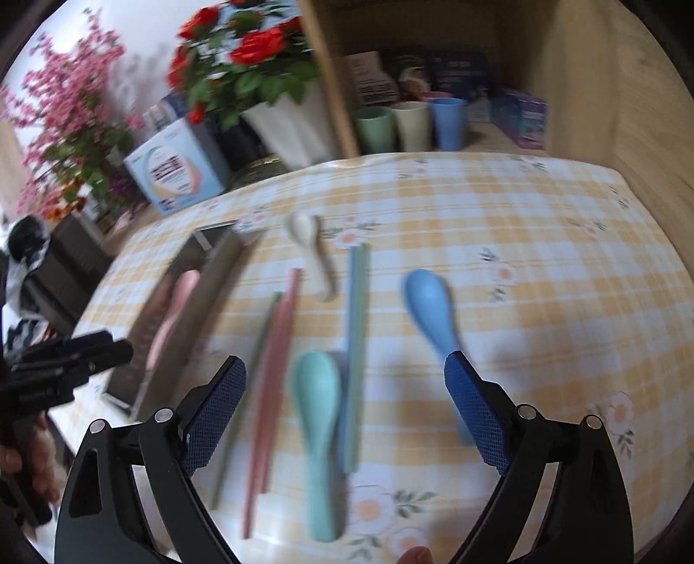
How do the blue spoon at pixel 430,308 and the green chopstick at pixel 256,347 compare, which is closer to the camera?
Pretty sure it's the blue spoon.
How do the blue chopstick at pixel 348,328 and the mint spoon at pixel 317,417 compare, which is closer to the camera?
Pretty sure it's the mint spoon.
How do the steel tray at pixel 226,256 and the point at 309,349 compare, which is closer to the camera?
Pretty sure it's the point at 309,349.
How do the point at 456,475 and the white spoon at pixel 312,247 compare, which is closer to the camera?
Pretty sure it's the point at 456,475.
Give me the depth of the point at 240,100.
Estimated at 32.9 cm.
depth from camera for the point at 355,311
24.0 cm, roughly.
